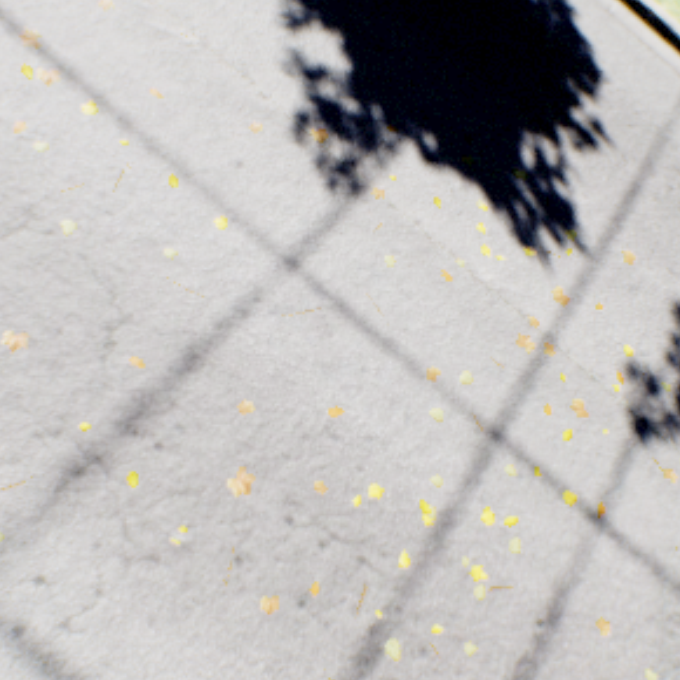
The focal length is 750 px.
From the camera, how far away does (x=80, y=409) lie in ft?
13.3

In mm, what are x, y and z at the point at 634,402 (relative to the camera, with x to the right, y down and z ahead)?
(2210, 474, 5686)

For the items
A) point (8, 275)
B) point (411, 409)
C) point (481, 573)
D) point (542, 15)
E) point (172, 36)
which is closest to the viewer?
point (8, 275)

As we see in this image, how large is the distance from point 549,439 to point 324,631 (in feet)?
6.97

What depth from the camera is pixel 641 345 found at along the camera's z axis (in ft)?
19.6

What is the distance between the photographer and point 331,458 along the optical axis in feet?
14.8

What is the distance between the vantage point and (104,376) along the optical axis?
4.17 metres

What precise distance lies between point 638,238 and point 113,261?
4.43m

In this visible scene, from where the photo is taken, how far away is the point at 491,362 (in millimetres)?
5301

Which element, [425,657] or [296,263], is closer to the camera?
[425,657]

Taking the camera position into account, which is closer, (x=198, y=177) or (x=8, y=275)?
(x=8, y=275)

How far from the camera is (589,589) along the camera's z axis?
15.9ft

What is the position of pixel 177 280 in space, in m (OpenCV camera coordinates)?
(-1.00, -0.36, 4.60)

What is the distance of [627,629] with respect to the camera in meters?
4.83

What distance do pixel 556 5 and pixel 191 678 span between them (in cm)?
689

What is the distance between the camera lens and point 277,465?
14.3 feet

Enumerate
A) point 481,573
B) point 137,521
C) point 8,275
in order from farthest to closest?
point 481,573 > point 8,275 > point 137,521

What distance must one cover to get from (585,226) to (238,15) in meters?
3.24

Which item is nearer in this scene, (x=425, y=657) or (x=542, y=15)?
(x=425, y=657)

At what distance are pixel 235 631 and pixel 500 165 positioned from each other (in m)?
4.18

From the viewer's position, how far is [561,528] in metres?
4.95

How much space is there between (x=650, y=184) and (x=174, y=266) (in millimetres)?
4552

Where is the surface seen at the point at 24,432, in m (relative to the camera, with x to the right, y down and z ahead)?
(-1.65, 0.49, 3.88)
